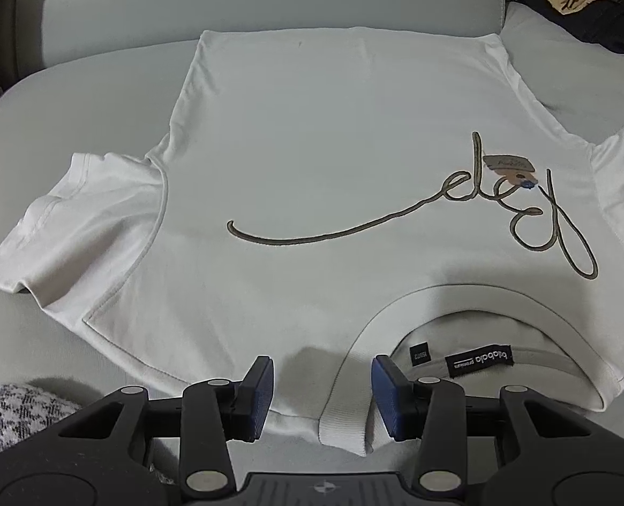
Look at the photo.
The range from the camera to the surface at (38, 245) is 274mm.
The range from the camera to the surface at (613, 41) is 404mm.
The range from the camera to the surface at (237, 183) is 314mm.
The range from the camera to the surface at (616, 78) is 379mm.
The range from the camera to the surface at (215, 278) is 247mm.
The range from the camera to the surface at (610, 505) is 41mm.
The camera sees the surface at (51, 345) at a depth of 218mm.
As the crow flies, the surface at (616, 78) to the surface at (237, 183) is 496mm.
